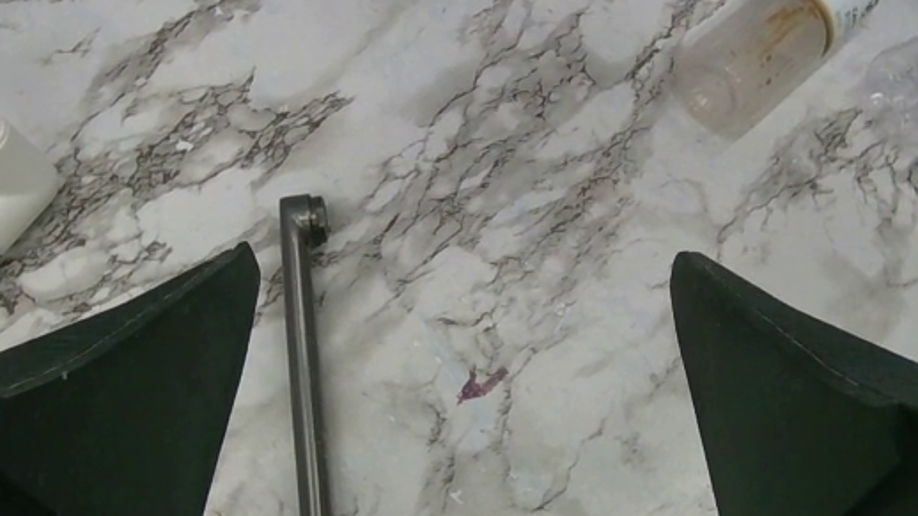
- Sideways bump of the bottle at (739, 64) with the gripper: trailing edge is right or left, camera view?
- left
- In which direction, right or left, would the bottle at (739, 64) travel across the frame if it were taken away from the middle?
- right
